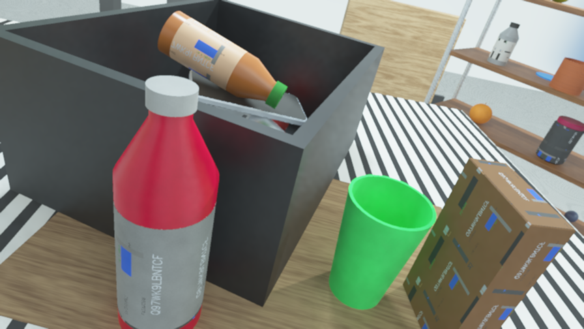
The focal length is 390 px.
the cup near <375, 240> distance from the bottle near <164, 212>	17 centimeters.
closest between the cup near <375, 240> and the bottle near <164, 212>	The bottle.
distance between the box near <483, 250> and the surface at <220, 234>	21 centimeters.
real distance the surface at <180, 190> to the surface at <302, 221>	20 centimeters.
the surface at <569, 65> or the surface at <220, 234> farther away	The surface at <569, 65>.
